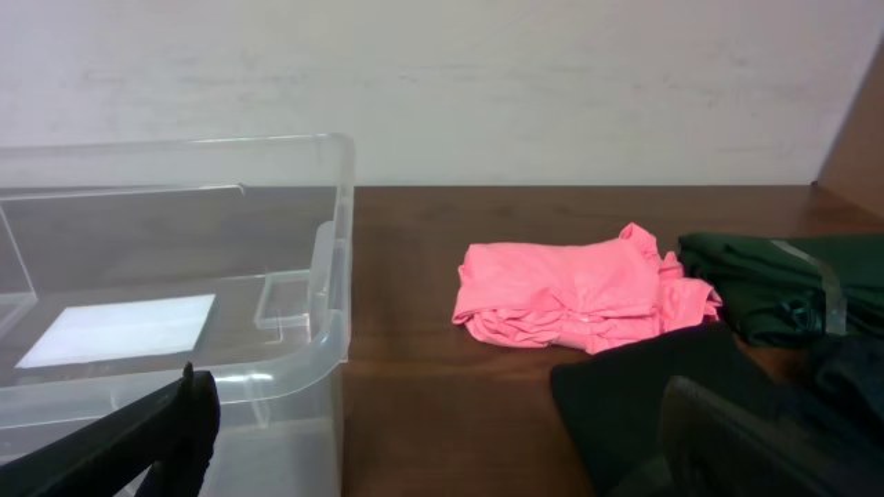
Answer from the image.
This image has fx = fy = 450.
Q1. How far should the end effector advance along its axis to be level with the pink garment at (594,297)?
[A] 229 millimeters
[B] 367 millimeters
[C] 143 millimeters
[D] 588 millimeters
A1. A

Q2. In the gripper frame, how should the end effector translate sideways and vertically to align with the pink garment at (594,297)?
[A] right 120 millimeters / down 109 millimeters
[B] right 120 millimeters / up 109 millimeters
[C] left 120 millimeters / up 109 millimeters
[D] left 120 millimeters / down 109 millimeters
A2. A

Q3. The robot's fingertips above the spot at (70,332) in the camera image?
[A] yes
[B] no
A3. B

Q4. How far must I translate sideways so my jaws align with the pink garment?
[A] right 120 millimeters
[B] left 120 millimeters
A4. A

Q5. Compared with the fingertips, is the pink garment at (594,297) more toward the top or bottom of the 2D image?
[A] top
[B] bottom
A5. A

